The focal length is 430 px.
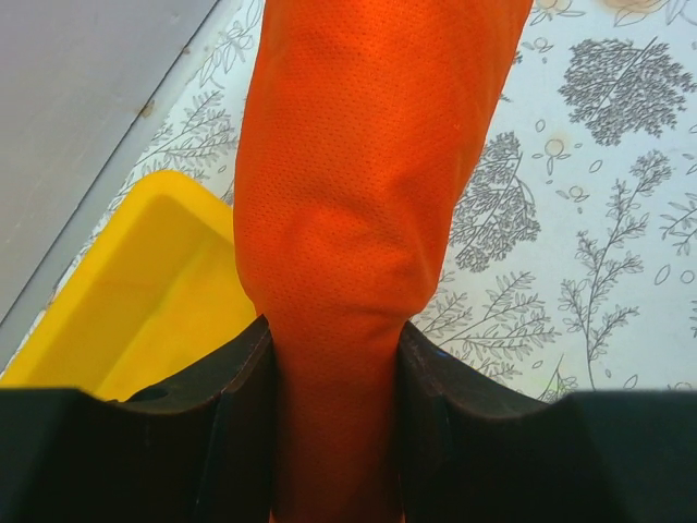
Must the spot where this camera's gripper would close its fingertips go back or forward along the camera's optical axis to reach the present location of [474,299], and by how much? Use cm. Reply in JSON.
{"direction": "forward", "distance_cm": 7.4}

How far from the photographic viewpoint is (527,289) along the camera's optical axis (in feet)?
0.720

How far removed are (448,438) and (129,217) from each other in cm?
17.2

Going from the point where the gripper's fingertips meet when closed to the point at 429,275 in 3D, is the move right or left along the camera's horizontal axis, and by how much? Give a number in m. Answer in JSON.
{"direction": "right", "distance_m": 0.026}

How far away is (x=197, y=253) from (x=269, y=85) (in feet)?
0.500

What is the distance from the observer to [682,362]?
207 millimetres

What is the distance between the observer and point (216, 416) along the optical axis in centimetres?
6.2

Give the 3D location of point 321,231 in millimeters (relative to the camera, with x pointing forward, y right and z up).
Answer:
(103, -4, 8)

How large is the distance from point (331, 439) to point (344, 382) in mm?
16

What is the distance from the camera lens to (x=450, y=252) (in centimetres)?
22.7

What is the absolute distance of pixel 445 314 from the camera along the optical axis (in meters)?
0.225

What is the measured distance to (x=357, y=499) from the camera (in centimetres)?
11.3

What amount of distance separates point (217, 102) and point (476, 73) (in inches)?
7.33

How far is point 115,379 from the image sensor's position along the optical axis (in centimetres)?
24.7

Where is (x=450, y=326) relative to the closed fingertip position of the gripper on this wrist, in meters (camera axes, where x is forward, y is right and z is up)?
(0.075, 0.059, -0.014)

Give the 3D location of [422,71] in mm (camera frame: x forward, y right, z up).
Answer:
(98, 19, 45)

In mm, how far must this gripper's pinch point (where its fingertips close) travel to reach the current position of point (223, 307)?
110

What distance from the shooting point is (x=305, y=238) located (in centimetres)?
10.4

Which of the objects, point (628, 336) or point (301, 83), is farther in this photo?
point (628, 336)

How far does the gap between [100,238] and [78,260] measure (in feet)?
0.320

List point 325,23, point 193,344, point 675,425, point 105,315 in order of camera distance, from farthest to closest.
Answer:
point 193,344 → point 105,315 → point 325,23 → point 675,425

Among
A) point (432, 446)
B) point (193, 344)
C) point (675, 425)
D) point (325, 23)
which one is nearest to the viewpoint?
point (675, 425)

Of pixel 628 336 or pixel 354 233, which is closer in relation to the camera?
pixel 354 233

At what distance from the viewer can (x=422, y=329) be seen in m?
0.226

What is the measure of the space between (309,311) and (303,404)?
0.082 feet

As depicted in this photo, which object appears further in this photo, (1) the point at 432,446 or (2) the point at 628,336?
(2) the point at 628,336

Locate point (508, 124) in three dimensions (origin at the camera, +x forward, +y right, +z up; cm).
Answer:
(22.6, 8.9, 7.5)
